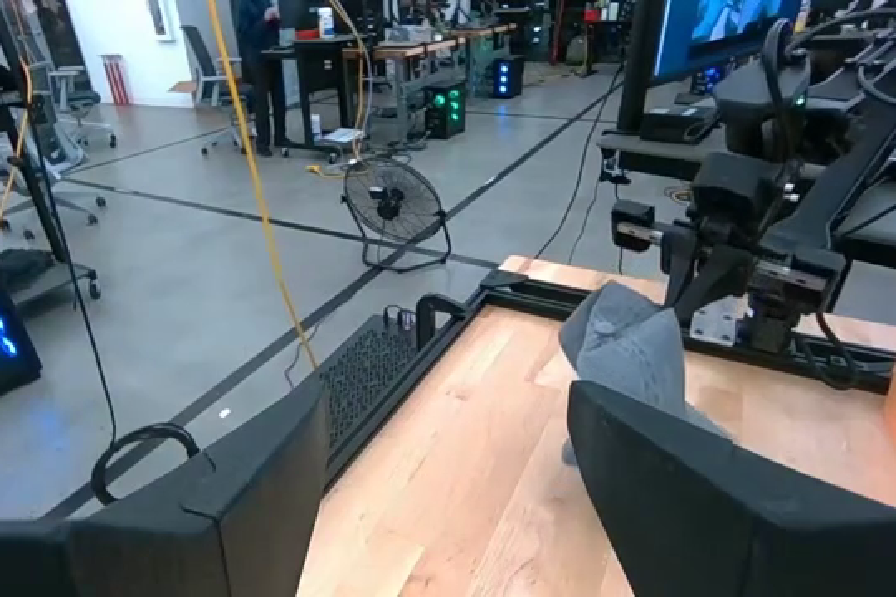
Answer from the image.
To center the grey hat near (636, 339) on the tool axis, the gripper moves 18 cm right and 11 cm down.
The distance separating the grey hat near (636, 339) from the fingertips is 35 cm.
